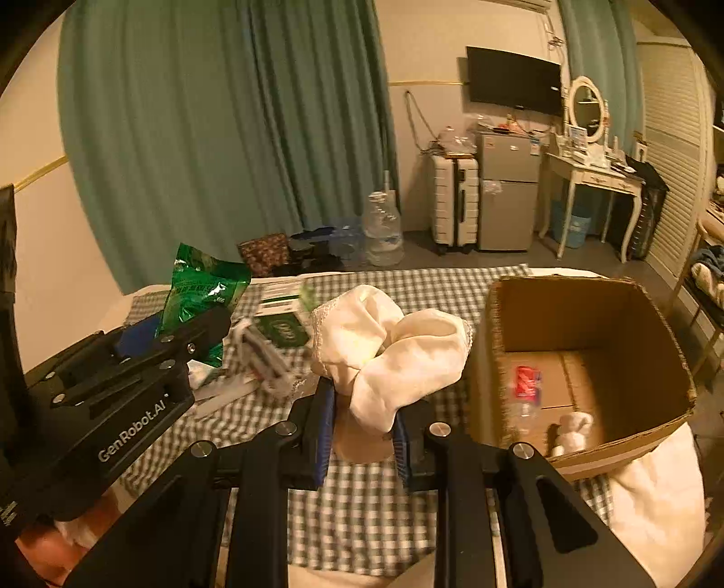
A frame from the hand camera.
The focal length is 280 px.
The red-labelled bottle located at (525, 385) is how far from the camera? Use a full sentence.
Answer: From the lens, the red-labelled bottle located at (525, 385) is about 0.28 meters away.
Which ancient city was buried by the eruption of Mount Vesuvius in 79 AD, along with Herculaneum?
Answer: Pompeii
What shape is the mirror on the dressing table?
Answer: Oval
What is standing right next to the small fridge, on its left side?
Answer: A white suitcase is standing next to the fridge.
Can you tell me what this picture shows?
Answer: Black robotic grippers hold a cream cloth and a green packet over a checkered surface with a cardboard box, in a room with teal curtains, a small fridge and a dressing table.
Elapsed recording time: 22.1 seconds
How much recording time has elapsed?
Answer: 22.1 seconds
